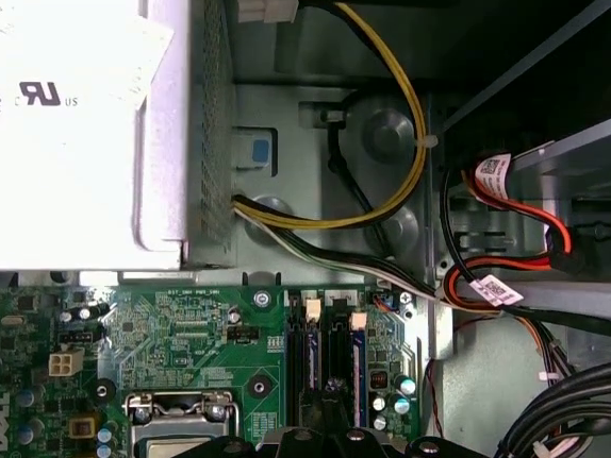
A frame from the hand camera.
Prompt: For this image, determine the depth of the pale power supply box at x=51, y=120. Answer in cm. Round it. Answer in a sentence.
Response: The pale power supply box at x=51, y=120 sits 7 cm from the camera.

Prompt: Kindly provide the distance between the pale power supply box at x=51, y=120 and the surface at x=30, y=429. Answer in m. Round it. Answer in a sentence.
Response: The real-world distance between the pale power supply box at x=51, y=120 and the surface at x=30, y=429 is approximately 0.19 m.

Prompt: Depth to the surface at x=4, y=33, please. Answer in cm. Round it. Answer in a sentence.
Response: The camera is separated from the surface at x=4, y=33 by 7 cm.

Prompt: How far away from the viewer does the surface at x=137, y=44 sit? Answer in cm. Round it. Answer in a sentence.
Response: Along the camera's viewing axis, the surface at x=137, y=44 is 7 cm out.

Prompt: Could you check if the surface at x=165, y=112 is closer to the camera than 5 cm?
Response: no

